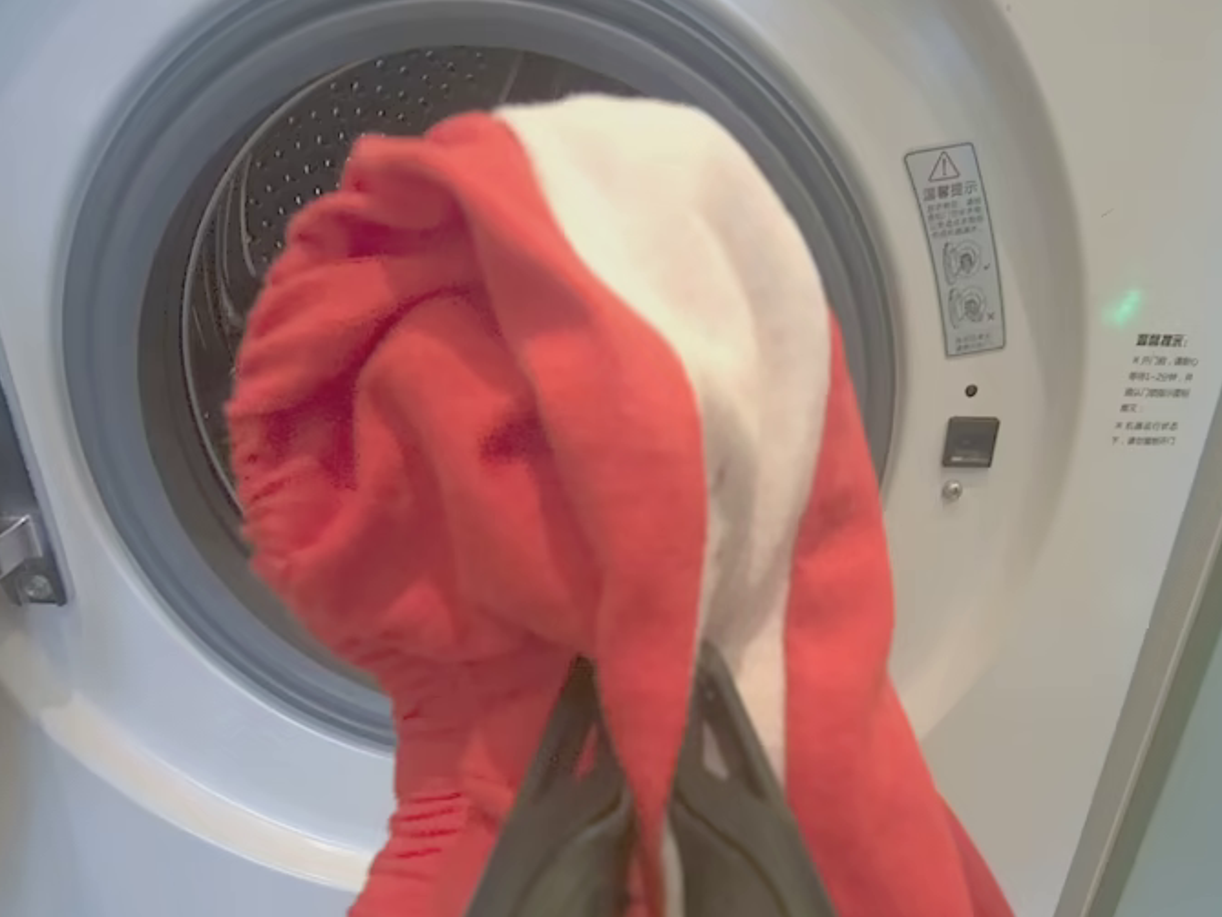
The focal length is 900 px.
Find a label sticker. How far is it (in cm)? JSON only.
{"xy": [945, 170], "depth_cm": 32.9}
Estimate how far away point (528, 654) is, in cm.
10.6
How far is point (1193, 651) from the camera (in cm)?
42.6
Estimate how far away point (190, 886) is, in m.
0.441
